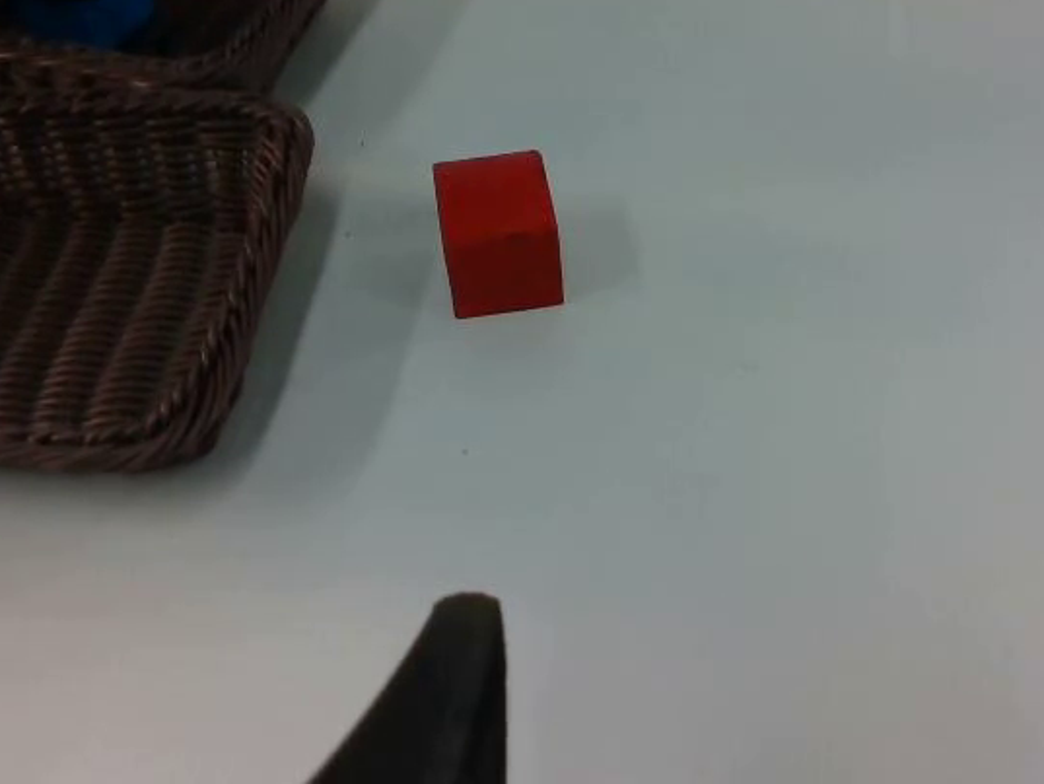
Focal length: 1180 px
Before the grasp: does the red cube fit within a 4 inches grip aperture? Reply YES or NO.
YES

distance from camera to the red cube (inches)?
18.8 inches

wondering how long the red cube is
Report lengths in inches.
2.6 inches

